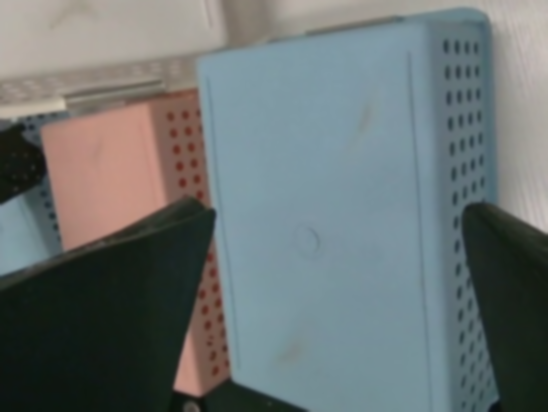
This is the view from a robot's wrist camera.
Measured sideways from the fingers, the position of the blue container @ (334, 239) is 0.3cm left.
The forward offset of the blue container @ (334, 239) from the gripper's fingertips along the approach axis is 6.9cm.
